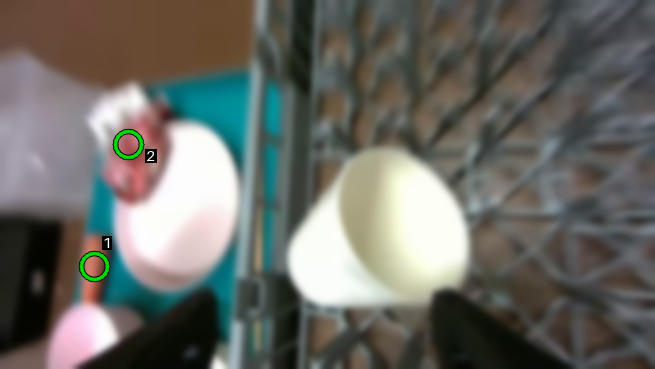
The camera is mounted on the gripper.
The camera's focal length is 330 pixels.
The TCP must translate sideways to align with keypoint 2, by 0.221 meters to the left.
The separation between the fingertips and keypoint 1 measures 0.425 meters.
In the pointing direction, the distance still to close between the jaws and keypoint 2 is 0.280 meters.
